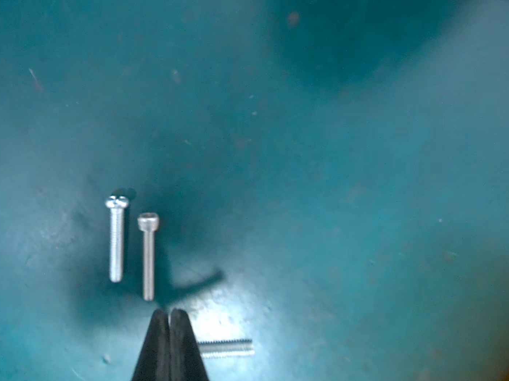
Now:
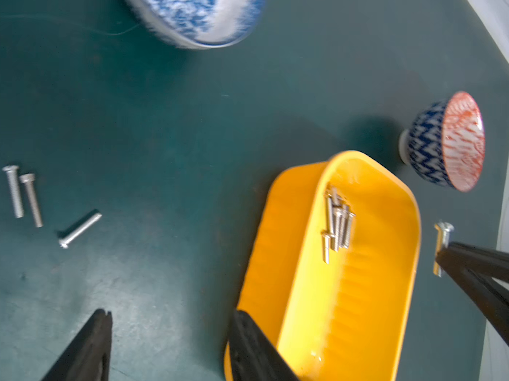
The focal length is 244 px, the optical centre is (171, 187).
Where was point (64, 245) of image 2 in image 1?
hidden
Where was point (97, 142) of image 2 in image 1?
[256, 178]
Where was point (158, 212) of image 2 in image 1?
[328, 315]
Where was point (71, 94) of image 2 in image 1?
[233, 85]
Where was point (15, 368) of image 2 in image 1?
out of view
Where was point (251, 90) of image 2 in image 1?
out of view
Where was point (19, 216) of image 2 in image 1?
[117, 280]
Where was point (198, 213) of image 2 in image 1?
[399, 331]
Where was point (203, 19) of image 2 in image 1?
out of view
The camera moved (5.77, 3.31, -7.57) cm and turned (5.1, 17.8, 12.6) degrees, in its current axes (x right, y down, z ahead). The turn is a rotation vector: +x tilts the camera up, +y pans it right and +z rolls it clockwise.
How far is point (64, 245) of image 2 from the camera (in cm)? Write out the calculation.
In image 1: hidden, so can't triangulate
Estimated depth ≈ 17.0 cm
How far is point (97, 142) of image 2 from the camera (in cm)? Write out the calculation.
In image 1: (256, 178)
Lens distortion: small
Corrected for the turn = (256, 178) rotated by (-5.1, -17.8, -12.6) degrees = (176, 190)
Parallax in x = 176 - 97 = 79 px
Pixels from centre = 176 - 171 = 5 px
Depth = (focal length * move right - pixels from centre * move ahead) / parallax = (244 * 5.77 - 5 * (-7.57)) / 79 = (1407.88 - (-37.85)) / 79 = 1445.73 / 79 = 18.3 cm
